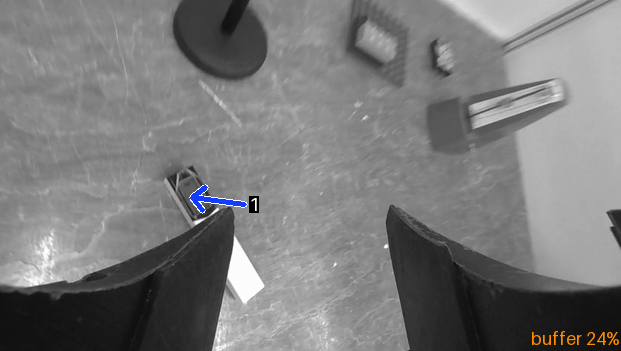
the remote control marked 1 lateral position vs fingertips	12 centimetres left
